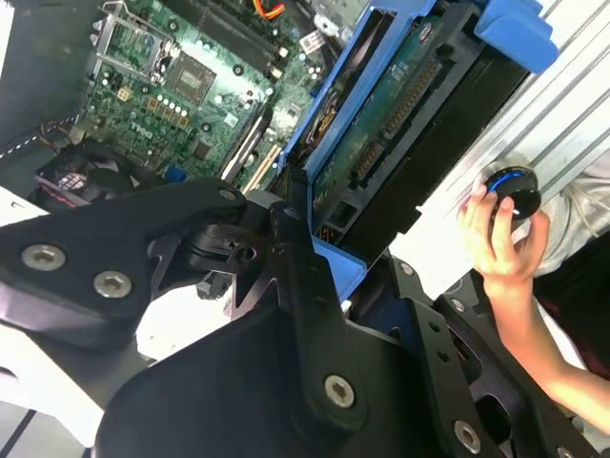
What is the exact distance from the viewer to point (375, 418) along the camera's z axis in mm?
68

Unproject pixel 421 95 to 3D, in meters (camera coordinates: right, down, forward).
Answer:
(0.032, -0.036, 0.103)

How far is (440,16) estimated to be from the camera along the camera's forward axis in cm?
10.5

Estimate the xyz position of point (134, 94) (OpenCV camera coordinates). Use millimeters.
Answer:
(-185, -145, 412)

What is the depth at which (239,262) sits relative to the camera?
0.109 metres

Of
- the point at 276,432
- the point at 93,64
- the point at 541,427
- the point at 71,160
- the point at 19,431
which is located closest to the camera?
the point at 276,432

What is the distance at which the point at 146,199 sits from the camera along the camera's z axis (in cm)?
9.0

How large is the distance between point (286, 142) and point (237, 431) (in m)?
0.399

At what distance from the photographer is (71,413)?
2.45 inches

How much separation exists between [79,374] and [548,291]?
977 mm

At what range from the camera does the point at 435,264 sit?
0.547 metres

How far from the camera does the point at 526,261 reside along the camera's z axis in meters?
0.467

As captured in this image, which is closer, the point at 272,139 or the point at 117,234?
the point at 117,234

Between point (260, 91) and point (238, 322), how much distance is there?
36.9 cm

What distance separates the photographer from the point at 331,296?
0.275 ft

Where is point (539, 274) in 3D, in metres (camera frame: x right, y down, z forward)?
(0.511, 0.102, 0.809)

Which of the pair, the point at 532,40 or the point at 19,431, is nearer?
the point at 532,40

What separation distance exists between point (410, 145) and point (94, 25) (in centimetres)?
37.1

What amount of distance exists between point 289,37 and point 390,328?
1.144 ft

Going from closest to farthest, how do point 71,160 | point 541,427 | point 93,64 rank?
point 541,427 → point 71,160 → point 93,64

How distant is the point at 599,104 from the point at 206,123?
44.1cm

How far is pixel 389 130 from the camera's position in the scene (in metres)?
0.110

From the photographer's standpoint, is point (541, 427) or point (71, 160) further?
point (71, 160)
